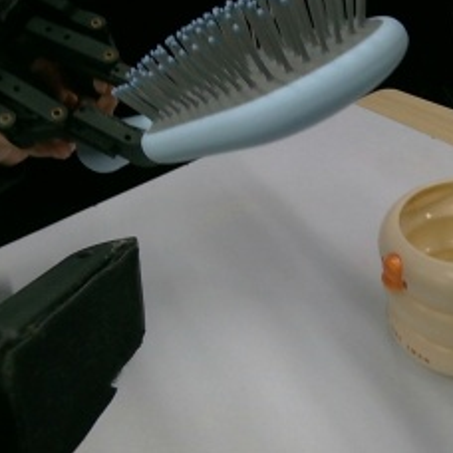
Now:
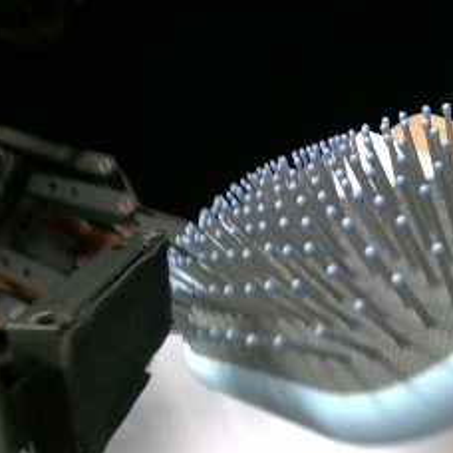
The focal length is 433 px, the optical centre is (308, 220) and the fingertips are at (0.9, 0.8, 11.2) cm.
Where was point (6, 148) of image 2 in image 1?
out of view
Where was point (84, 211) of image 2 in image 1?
[72, 53]
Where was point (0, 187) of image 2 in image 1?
[4, 17]
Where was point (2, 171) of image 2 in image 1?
[8, 5]
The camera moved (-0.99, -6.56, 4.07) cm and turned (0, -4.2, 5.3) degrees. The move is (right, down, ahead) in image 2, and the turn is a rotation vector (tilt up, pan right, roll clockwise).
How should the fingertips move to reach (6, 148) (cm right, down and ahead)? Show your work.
In image 1: out of view, so can't triangulate
Estimated depth ~ 18.7 cm
Right of the camera ~ -13.2 cm
Down from the camera ~ -3.2 cm
From the fingertips = (right, down, depth) - fingertips = (-13.2, -3.2, 18.7) - (0.9, 0.8, 11.2) = (-14.1, -4.0, 7.5) cm
Would the fingertips close on that exact spot? no
